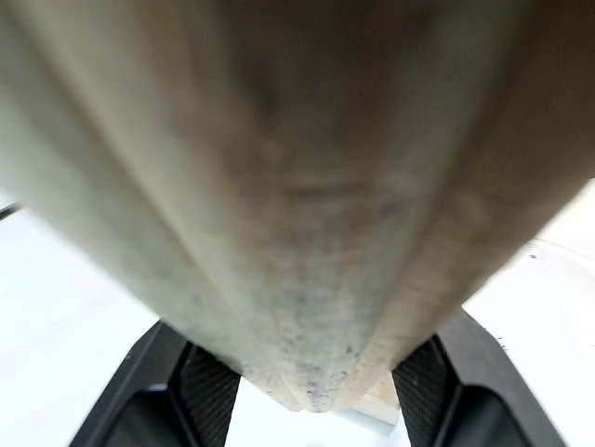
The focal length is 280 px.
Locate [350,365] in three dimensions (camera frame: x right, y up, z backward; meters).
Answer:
(0.011, -0.031, -0.070)

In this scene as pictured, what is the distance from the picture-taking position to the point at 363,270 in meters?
0.05

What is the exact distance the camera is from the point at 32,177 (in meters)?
0.04

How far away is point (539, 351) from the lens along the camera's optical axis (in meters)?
0.26

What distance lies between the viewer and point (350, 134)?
0.110 feet

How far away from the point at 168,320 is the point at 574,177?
7.3cm

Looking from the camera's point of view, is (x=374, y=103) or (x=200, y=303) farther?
(x=200, y=303)

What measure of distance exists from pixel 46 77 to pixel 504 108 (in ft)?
0.17

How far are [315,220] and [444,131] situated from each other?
0.063 feet

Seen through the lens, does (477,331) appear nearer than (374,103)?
No

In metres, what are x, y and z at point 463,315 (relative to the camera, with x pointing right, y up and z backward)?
(0.036, -0.017, -0.065)

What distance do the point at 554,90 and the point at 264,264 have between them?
43mm

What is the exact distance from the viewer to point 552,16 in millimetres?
28

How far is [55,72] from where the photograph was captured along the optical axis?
31 millimetres

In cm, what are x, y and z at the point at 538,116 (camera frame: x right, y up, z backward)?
(2.8, 1.5, -3.3)

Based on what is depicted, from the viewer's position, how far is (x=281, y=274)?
0.05 meters

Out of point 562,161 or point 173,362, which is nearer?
point 562,161

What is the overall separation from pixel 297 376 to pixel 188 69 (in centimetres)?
7.1

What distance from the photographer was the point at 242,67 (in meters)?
0.03

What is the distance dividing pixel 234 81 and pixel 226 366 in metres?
0.07

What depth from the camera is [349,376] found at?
3.02 inches
